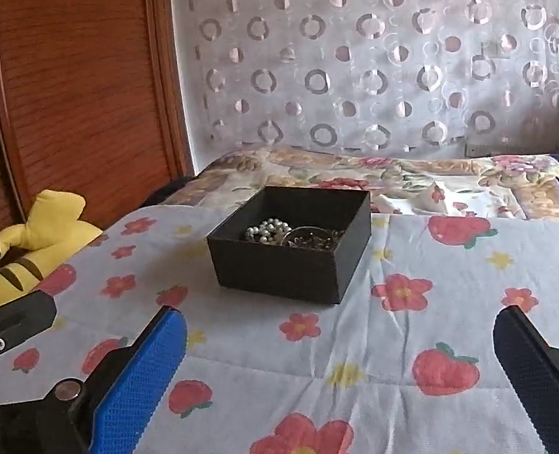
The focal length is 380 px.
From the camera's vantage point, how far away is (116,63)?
109.7cm

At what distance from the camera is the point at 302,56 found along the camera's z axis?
1997 mm

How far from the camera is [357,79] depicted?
1.96 m

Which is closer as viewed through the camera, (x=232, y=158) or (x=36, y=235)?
(x=36, y=235)

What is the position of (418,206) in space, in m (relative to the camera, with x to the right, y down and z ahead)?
(0.395, -0.058, 1.036)

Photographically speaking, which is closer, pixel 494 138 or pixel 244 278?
pixel 244 278

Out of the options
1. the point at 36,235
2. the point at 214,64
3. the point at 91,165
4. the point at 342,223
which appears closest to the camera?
the point at 342,223

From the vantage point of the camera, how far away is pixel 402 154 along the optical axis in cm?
208.4

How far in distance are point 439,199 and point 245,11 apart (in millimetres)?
1662

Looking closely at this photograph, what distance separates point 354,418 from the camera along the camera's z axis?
0.722 ft

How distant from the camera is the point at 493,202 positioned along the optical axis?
987 mm

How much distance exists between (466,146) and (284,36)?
1224mm

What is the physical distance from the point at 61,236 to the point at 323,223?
0.60 m

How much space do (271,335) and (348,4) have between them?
6.533 ft

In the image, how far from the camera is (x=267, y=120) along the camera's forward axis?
2239 mm

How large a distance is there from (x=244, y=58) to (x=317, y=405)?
218.6 centimetres

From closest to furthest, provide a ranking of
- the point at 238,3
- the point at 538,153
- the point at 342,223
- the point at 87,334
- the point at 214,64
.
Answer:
the point at 87,334, the point at 342,223, the point at 538,153, the point at 238,3, the point at 214,64

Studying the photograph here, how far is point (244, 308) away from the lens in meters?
0.34

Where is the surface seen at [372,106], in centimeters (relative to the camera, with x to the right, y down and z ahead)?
(51.1, -67.8, 200.8)

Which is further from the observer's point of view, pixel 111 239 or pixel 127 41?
pixel 127 41

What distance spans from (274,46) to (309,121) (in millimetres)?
493

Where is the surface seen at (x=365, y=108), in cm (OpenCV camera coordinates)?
(47.2, -66.7, 202.8)

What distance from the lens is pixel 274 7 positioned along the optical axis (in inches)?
74.94
